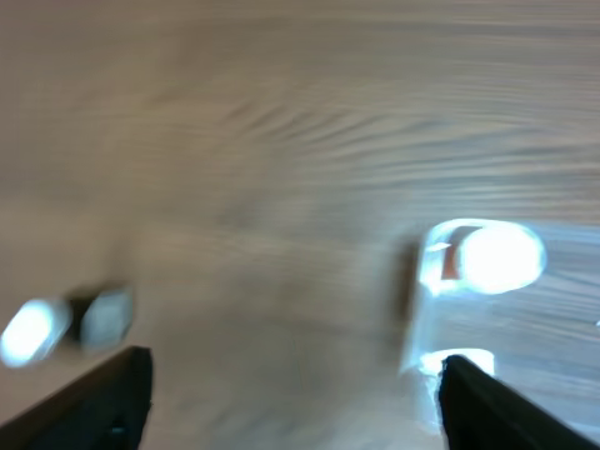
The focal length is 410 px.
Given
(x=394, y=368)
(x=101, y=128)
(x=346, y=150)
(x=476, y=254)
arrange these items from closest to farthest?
(x=476, y=254) → (x=394, y=368) → (x=346, y=150) → (x=101, y=128)

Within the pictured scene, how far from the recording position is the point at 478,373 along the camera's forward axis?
0.266 ft

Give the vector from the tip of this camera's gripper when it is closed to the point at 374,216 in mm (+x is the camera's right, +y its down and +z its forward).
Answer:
(67, -41, 262)

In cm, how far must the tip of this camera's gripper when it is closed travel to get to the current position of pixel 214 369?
29.3

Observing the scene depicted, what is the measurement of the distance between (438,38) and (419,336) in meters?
0.264

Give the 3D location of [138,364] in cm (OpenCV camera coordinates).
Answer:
(-3.5, 3.0, 8.7)

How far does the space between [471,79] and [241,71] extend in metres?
0.210

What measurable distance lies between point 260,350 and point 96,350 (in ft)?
0.521

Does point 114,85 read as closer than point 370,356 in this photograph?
No

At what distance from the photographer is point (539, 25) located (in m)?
0.354

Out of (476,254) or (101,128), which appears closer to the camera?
(476,254)

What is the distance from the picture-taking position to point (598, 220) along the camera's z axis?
33.2 cm

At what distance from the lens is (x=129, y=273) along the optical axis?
38.2 centimetres

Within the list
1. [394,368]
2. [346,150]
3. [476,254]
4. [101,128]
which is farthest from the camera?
[101,128]

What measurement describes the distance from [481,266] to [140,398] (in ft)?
0.577

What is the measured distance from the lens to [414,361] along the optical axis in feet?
1.116

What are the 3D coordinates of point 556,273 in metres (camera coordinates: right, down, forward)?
(0.210, 0.039, 0.332)

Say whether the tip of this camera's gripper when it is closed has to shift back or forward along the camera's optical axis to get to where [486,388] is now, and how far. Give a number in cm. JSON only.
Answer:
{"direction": "back", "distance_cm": 1.9}

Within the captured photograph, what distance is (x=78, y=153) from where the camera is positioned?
403 millimetres

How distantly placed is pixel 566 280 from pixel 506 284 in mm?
168

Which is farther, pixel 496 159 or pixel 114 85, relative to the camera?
pixel 114 85

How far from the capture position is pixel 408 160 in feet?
1.174

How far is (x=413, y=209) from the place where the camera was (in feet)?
1.157

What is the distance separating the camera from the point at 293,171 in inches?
14.60

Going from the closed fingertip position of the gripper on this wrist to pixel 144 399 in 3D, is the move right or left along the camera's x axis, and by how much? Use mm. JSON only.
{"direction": "left", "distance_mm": 34}

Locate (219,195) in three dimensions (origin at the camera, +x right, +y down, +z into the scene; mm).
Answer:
(-75, -27, 378)

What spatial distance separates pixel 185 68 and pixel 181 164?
0.318 feet
